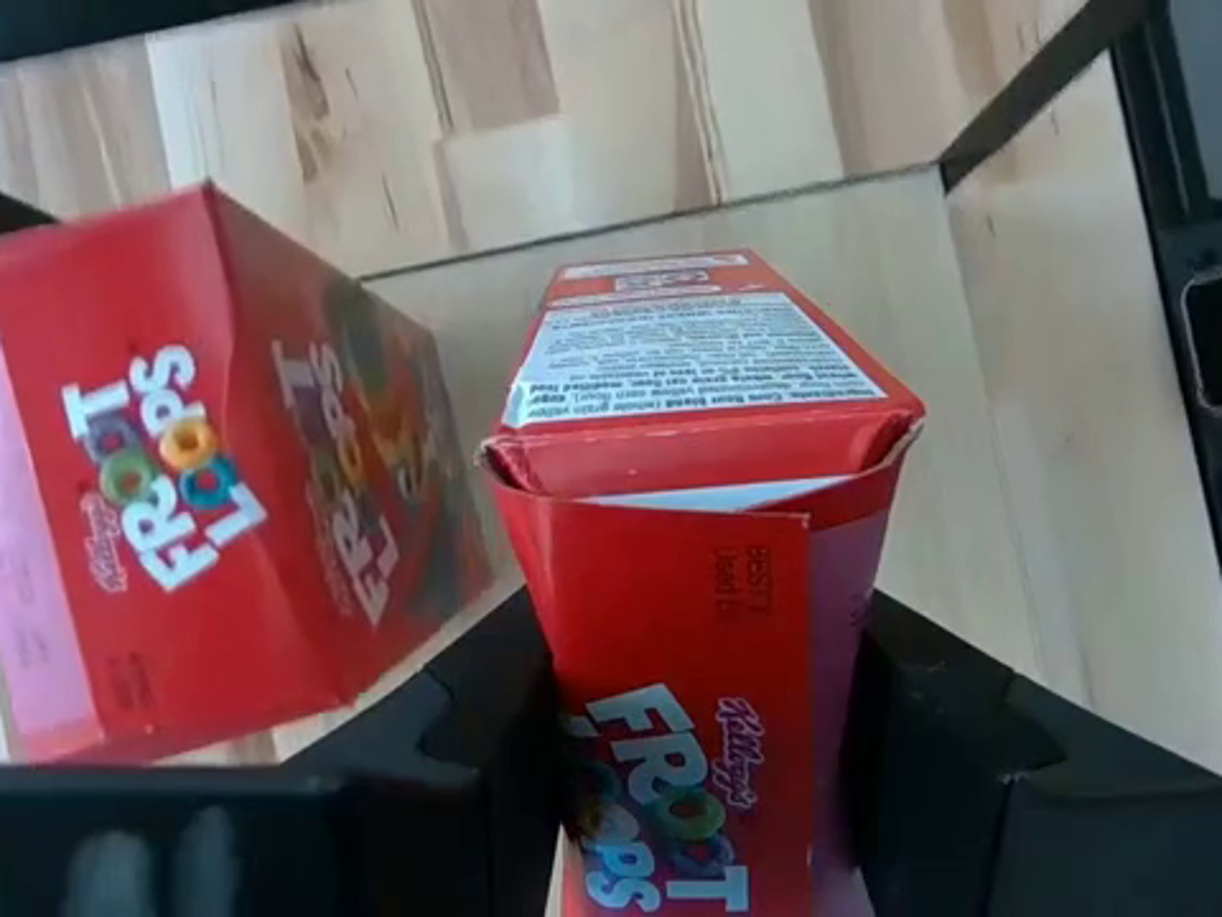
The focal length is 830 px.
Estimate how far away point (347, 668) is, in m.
0.108
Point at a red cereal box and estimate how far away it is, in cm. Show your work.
Pixel: (192, 403)
Opposite edges: (142, 208), (270, 725)
Span in pixels = sqrt((270 - 142)**2 + (725 - 208)**2) = 533 px
Real span ~ 6.8 cm
Distance = focal length * real span / span in pixels = 830 * 6.8 / 533 = 10.6 cm
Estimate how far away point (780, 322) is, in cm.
9.8
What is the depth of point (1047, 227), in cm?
27.1
